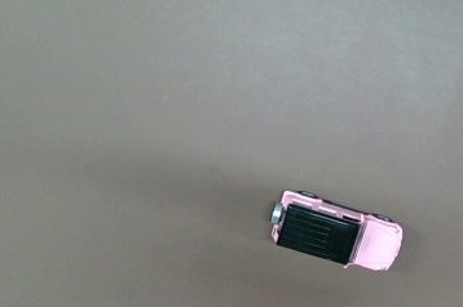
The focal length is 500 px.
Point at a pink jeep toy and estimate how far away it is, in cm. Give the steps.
Location: (314, 226)
Opposite edges: (273, 212), (397, 251)
Size in the image = √((397 − 273)² + (251 − 212)²) = 130 px
Actual size ≈ 12.7 cm
Distance from the camera = focal length × actual size / size in the image = 500 × 12.7 / 130 = 48.8 cm
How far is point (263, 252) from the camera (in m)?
0.517
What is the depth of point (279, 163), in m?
0.497
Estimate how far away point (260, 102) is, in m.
0.483
